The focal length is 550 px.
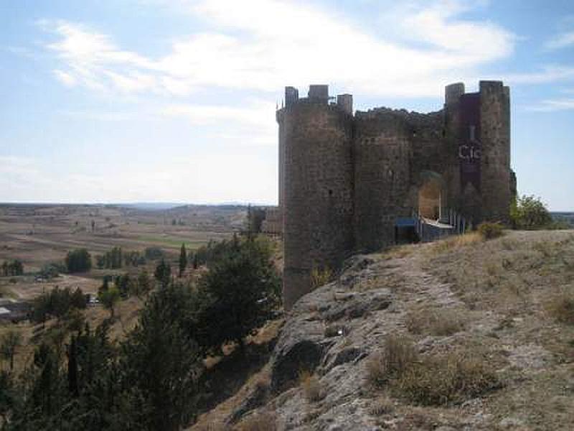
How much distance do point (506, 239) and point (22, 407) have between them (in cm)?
1284

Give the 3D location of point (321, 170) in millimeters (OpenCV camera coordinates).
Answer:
(1191, -1567, 19359)

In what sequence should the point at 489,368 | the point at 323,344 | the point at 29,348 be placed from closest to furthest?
the point at 489,368 → the point at 323,344 → the point at 29,348

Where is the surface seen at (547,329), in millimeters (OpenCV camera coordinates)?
(3624, 1585, 7719)

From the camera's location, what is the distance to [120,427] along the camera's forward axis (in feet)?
36.9

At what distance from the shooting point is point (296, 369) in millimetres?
10875

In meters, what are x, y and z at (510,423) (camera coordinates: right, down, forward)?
(2.24, 2.09, 5.56)

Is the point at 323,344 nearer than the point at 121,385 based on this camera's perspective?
Yes

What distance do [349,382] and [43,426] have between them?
836 cm

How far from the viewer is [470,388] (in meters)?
6.49

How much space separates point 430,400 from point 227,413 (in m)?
8.23

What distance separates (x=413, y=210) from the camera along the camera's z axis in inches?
773

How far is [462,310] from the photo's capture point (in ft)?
30.7

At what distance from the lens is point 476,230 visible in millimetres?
18297

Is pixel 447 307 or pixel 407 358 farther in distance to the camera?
pixel 447 307

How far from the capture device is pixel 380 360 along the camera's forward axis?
7789 millimetres

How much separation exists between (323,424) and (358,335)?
122 inches

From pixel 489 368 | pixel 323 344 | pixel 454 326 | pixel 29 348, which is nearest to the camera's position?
pixel 489 368

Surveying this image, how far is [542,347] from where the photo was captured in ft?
23.5

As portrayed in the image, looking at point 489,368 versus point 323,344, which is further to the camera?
point 323,344

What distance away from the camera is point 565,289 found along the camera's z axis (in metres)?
9.12

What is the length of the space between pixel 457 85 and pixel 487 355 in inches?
562

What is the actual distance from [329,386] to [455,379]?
221 cm
